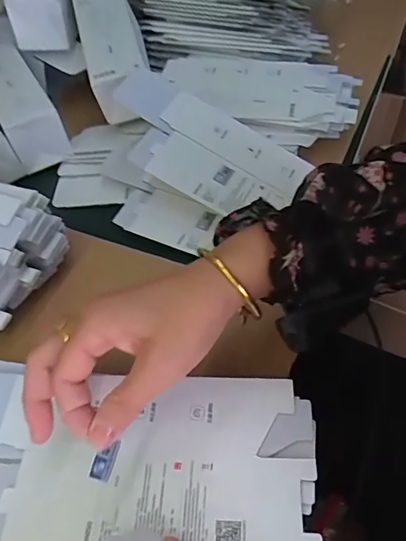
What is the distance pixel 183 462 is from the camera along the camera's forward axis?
30.9cm

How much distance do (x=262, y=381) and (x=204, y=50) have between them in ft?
1.591

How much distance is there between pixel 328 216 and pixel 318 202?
1.4cm

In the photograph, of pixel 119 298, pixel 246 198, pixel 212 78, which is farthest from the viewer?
pixel 212 78

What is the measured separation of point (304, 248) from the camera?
293mm

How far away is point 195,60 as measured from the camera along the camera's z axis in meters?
0.625

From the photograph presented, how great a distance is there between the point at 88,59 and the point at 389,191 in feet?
1.313

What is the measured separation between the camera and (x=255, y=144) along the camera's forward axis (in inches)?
19.38

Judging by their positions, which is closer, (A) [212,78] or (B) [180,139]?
(B) [180,139]

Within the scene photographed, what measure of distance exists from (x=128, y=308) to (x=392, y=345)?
30.54 inches

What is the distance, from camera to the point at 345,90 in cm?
56.4

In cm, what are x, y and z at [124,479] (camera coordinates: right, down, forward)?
(-5.3, 14.4, 30.8)

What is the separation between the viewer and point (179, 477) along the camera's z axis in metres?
0.305

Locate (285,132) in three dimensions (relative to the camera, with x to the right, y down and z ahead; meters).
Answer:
(0.099, -0.164, 0.528)

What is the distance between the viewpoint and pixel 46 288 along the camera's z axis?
0.442 m

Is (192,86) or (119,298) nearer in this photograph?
(119,298)

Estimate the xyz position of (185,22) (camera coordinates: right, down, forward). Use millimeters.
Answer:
(-22, -344, 632)

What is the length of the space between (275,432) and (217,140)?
1.026ft

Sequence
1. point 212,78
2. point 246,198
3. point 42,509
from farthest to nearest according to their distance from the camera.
point 212,78 > point 246,198 > point 42,509

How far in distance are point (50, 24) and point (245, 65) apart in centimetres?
25.7

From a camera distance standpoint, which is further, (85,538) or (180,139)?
(180,139)

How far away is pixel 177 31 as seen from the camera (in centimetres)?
63.4

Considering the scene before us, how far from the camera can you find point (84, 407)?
282mm
